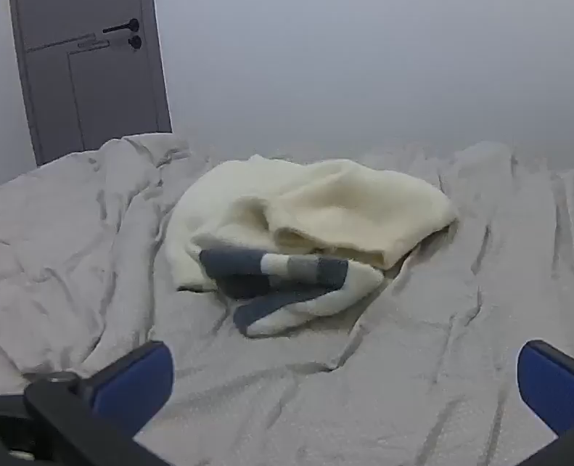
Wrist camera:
Tell me: the point at (173, 438) or the point at (194, 353), which is nearer the camera?
Answer:
The point at (173, 438).
distance from camera to the point at (114, 19), in mm? No need to be exact.
Answer:
1959 mm.
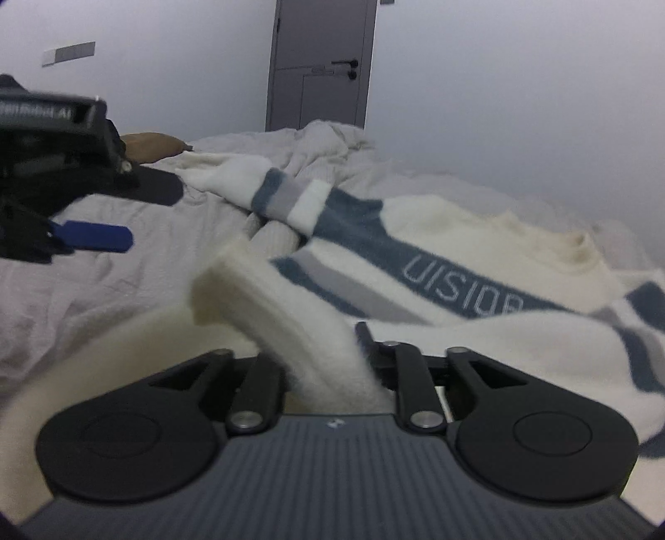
Tell me: the point at (220, 116) or the point at (172, 105), which is nearer the camera?
Answer:
The point at (172, 105).
distance from camera to the point at (336, 92), in mm? No need to be exact.
Answer:
1608 mm.
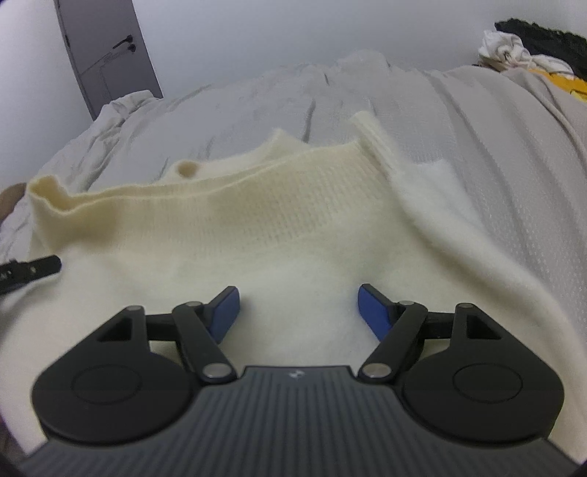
Tell me: the point at (97, 81) or the point at (491, 65), which is nearer the camera?
Answer:
The point at (491, 65).
distance from camera to the point at (194, 27), in mm? No need to be exact.
Answer:
978 mm.
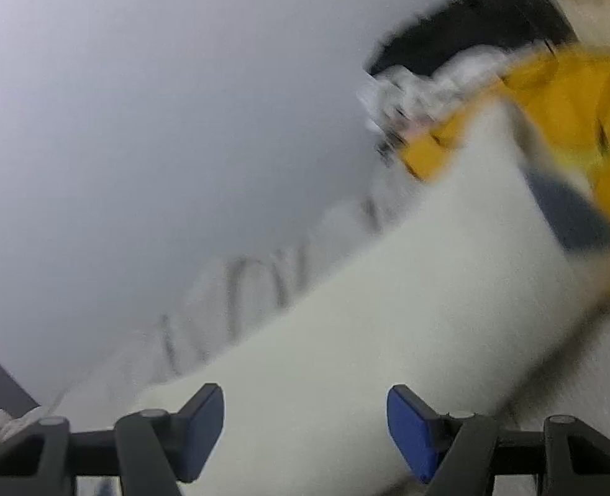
distance from camera to the point at (135, 171), in mm? No need to be exact.
Answer:
1080 mm.
